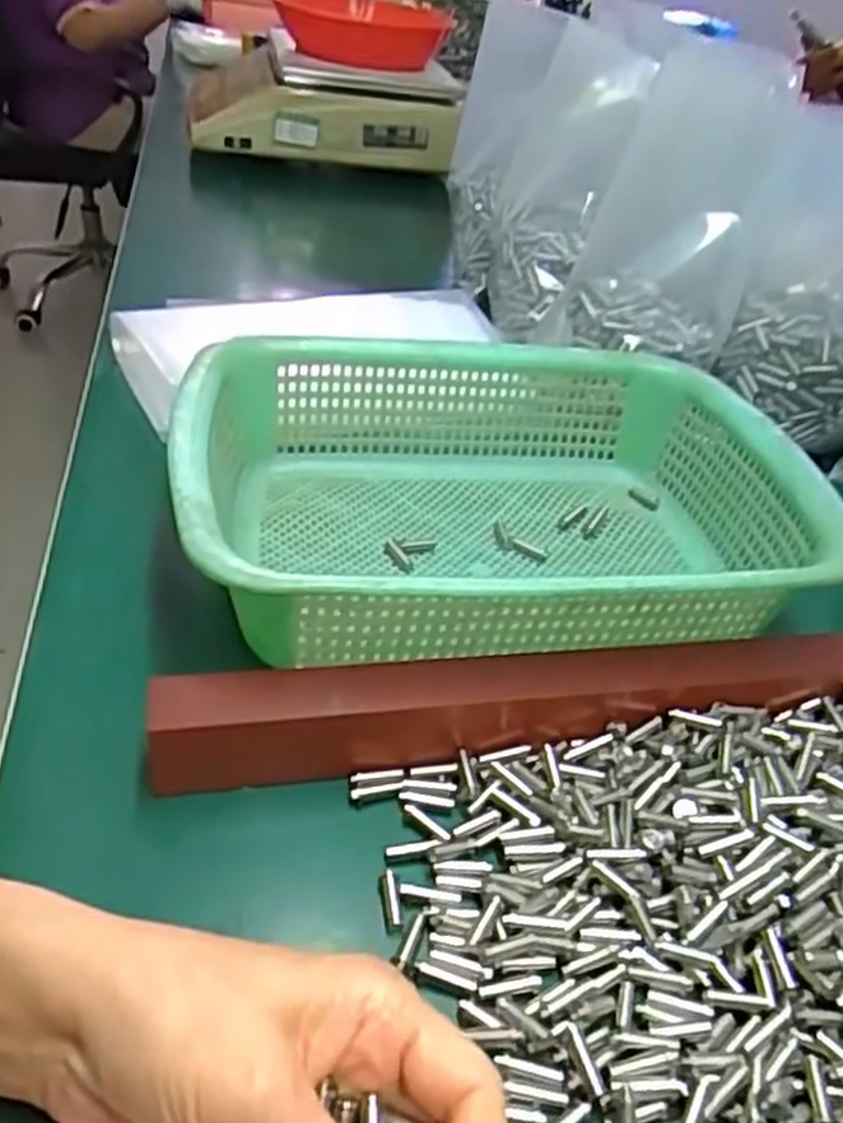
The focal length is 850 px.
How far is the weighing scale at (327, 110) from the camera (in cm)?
110.5
